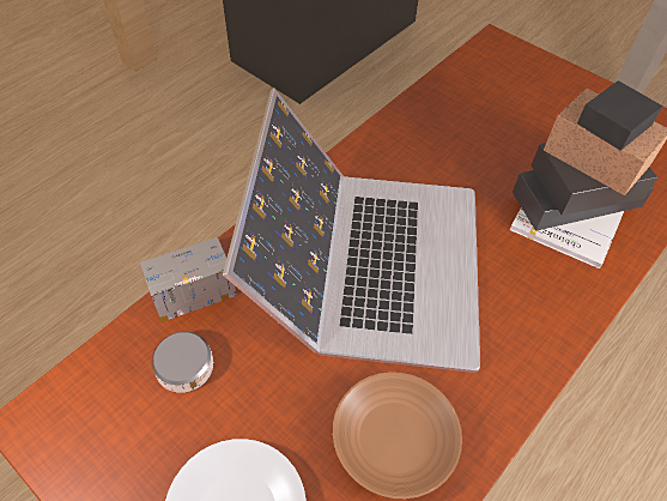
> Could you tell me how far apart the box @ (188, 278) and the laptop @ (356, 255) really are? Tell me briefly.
10.9 inches or so.
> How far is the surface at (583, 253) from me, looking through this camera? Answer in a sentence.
I'd estimate 40.7 inches.
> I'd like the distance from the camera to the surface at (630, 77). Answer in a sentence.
The depth is 82.6 inches.
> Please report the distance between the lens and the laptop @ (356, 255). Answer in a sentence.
That's 40.2 inches.
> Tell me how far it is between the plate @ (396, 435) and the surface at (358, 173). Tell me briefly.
Around 19.6 inches, point to point.
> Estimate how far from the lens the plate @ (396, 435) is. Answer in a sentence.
I'd estimate 33.6 inches.
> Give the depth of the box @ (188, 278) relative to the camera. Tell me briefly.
35.8 inches from the camera.
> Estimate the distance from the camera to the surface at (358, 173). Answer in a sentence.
Its depth is about 45.2 inches.
